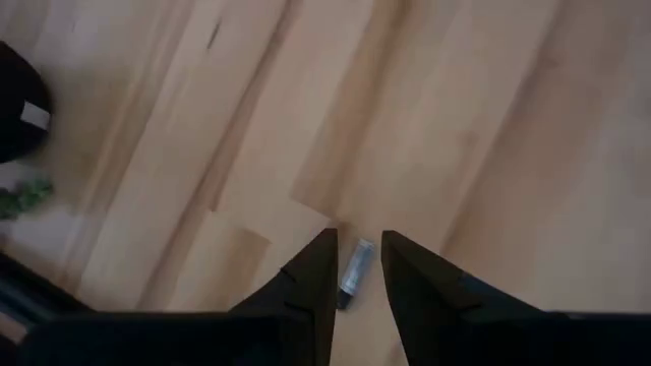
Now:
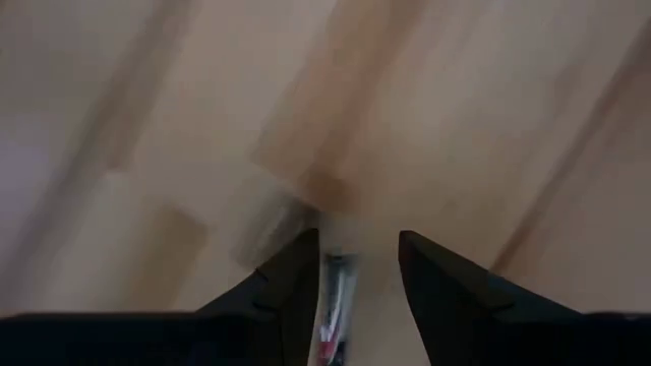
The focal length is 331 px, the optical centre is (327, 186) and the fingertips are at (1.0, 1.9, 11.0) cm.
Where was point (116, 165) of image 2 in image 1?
[213, 206]
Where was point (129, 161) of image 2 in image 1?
[221, 203]
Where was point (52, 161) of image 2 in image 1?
[177, 206]
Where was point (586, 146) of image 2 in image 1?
[482, 182]
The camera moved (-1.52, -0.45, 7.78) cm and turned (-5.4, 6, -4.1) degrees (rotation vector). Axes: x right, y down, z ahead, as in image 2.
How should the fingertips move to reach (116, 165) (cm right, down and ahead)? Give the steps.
Match in image 1: (213, 206)
Lens distortion: small
Corrected for the turn = (213, 206) rotated by (5.4, -6, 4.1) degrees = (173, 165)
Shift in x = 173 − 116 = 57 px
Pixels from centre = 173 − 327 = -154 px
Depth = (focal length × move right − pixels from centre × move ahead) / shift = (331 × (-1.52) − (-154) × 7.78) / 57 = (-503.12 − (-1198.12)) / 57 = 695 / 57 = 12.2 cm
Right of the camera = (x − centre x) × depth / focal length = (116 − 327) × 12.2 / 331 = -7.8 cm
Down from the camera = (y − centre y) × depth / focal length = (165 − 186) × 12.2 / 331 = -0.8 cm
From the fingertips = (right, down, depth) − fingertips = (-7.8, -0.8, 12.2) − (1.0, 1.9, 11.0) = (-8.8, -2.7, 1.2) cm
Between the fingers? no
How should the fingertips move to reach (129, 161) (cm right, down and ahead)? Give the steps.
Match in image 1: (221, 203)
Lens distortion: small
Corrected for the turn = (221, 203) rotated by (5.4, -6, 4.1) degrees = (181, 163)
Shift in x = 181 − 129 = 52 px
Pixels from centre = 181 − 327 = -146 px
Depth = (focal length × move right − pixels from centre × move ahead) / shift = (331 × (-1.52) − (-146) × 7.78) / 52 = (-503.12 − (-1135.88)) / 52 = 632.76 / 52 = 12.2 cm
Right of the camera = (x − centre x) × depth / focal length = (129 − 327) × 12.2 / 331 = -7.3 cm
Down from the camera = (y − centre y) × depth / focal length = (161 − 186) × 12.2 / 331 = -0.9 cm
From the fingertips = (right, down, depth) − fingertips = (-7.3, -0.9, 12.2) − (1.0, 1.9, 11.0) = (-8.3, -2.8, 1.2) cm
Between the fingers? no
